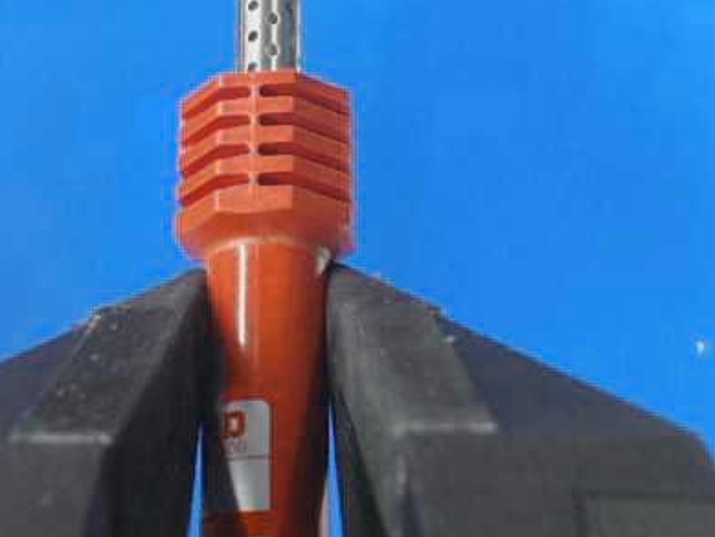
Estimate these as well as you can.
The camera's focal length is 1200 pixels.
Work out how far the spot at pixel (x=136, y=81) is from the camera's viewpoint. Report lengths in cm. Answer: 38.2
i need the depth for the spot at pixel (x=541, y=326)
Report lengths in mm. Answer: 333
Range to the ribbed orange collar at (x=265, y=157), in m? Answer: 0.150
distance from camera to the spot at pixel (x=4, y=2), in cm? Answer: 40.1
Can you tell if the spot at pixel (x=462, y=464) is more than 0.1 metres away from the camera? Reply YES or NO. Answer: NO
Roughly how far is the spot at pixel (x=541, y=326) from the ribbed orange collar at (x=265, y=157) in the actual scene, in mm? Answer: 196
